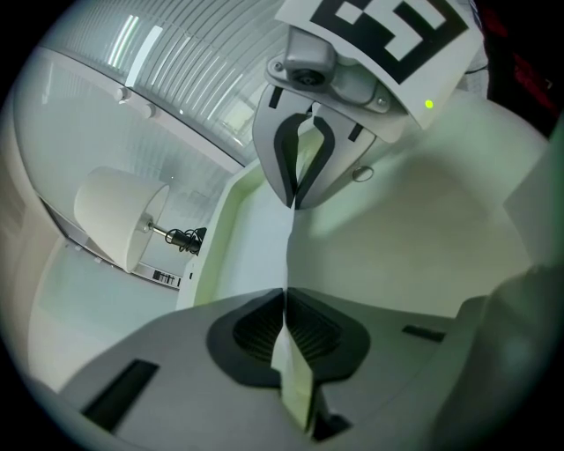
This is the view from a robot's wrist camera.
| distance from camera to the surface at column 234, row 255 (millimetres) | 218 |
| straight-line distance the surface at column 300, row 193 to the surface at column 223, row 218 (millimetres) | 172 |
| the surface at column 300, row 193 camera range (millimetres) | 133 |
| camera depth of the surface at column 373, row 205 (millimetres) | 134 |
